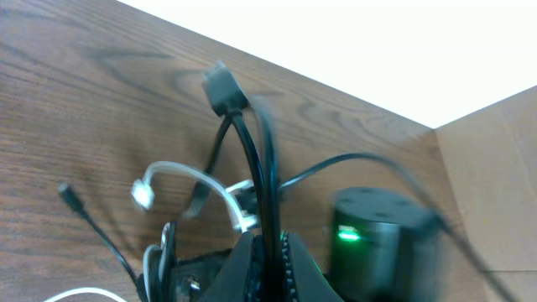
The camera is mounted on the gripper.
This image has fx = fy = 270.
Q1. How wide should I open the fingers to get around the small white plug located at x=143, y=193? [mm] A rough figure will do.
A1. 26 millimetres.

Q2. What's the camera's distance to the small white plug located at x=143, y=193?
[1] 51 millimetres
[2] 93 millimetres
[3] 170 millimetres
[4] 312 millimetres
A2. [4] 312 millimetres

